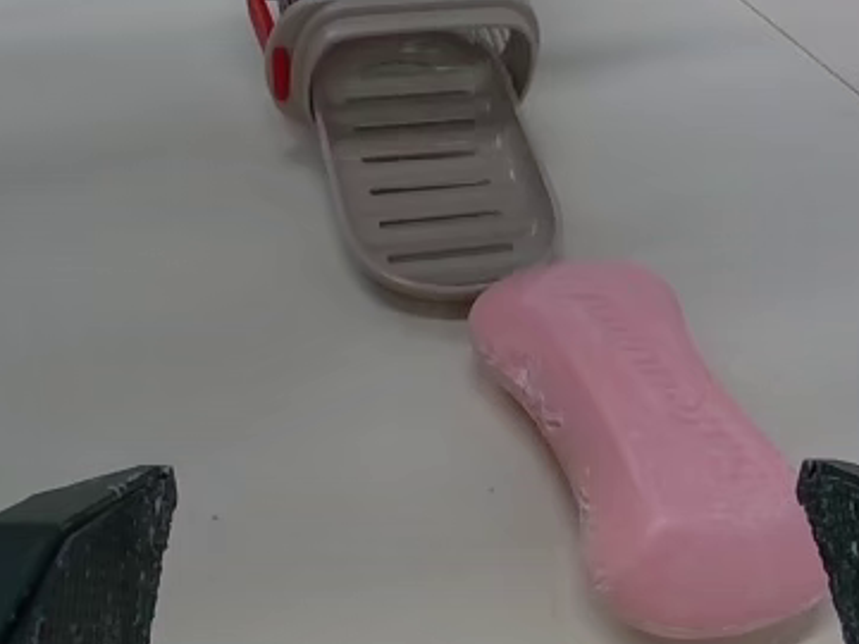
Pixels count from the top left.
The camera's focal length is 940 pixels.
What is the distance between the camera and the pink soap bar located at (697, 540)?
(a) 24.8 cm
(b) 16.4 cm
(b)

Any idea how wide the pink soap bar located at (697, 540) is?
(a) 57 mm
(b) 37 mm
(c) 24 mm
(b)

